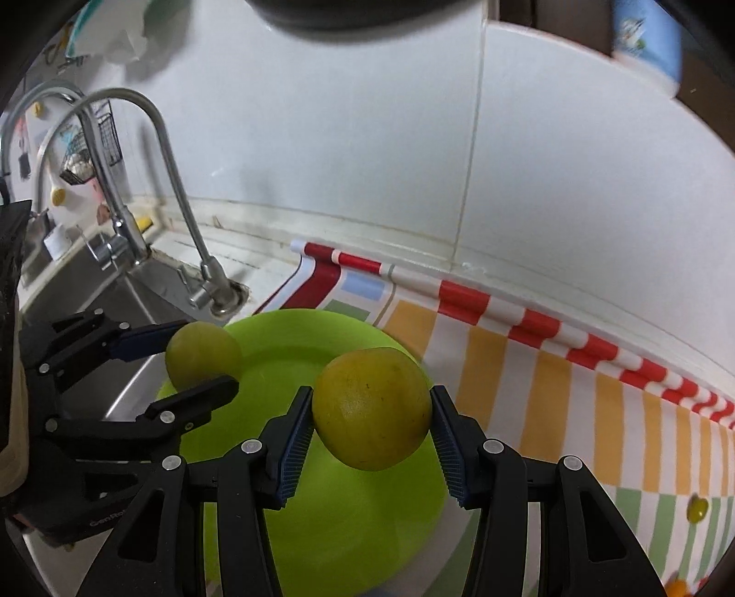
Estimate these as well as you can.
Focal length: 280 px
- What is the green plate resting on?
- The green plate is resting on a striped cloth.
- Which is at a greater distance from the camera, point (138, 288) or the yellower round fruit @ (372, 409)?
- point (138, 288)
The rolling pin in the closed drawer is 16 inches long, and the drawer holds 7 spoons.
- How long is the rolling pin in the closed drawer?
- 16 inches
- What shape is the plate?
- Round
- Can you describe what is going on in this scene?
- A black gripper is holding a yellowish round fruit above a bright green plate on a striped cloth. A metal sink with a curved faucet is on the left, and a white tiled wall is behind the counter.
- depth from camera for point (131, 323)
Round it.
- 0.28 m
